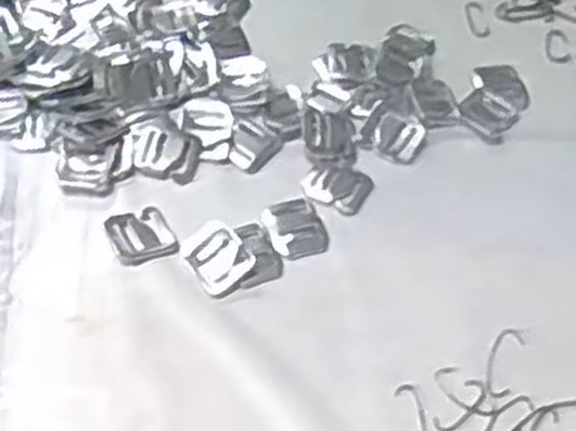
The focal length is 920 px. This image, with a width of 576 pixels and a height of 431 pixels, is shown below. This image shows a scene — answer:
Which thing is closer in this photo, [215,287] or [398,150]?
[215,287]

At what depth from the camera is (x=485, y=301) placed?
19.83 inches

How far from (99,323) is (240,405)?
82 millimetres

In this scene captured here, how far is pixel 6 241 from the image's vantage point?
1.587 feet

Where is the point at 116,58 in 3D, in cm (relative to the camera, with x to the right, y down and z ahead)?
(-10.0, -9.2, 53.8)

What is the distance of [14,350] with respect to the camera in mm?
443

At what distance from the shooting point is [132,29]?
57.3 cm

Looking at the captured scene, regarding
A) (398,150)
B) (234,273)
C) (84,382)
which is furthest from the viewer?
(398,150)

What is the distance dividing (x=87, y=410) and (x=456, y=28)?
354mm

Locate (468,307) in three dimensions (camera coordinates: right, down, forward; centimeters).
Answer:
(9.6, 4.9, 49.9)

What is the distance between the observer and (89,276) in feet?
1.559

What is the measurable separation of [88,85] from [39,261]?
0.120 meters

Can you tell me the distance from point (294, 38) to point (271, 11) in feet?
0.092

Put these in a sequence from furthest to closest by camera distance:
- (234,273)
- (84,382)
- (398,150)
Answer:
(398,150)
(234,273)
(84,382)

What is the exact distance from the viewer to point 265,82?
560mm

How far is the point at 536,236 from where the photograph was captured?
535mm

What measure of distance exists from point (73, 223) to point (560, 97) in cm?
31.0

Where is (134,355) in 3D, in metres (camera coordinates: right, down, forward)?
(-0.075, 0.068, 0.444)

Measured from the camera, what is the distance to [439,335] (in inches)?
19.04

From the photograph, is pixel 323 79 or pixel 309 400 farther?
pixel 323 79

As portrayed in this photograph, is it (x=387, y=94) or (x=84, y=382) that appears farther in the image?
(x=387, y=94)

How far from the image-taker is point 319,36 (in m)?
0.603

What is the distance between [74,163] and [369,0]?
0.785ft
